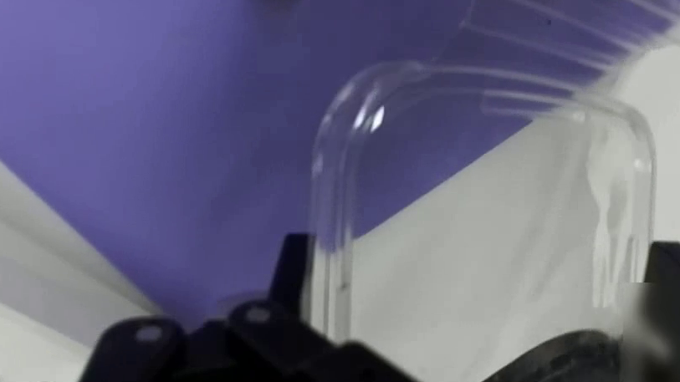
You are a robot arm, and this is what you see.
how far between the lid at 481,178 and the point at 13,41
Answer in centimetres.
The actual distance between the lid at 481,178 and the point at 13,41 is close to 18.3 cm.
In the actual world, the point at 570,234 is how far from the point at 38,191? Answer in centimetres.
The vector from the point at 570,234 to the point at 38,191 has a length of 25.2 cm.
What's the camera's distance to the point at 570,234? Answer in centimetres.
The point at 570,234 lies at roughly 32.2 cm from the camera.
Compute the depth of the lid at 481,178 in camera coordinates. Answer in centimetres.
The lid at 481,178 is at a depth of 26.8 cm.
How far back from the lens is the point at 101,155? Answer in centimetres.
The point at 101,155 has a depth from the camera of 19.1 cm.
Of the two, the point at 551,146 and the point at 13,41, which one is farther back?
Of the point at 551,146 and the point at 13,41, the more distant from the viewpoint is the point at 551,146.
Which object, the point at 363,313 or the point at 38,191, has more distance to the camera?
Looking at the point at 363,313 and the point at 38,191, the one further back is the point at 363,313.
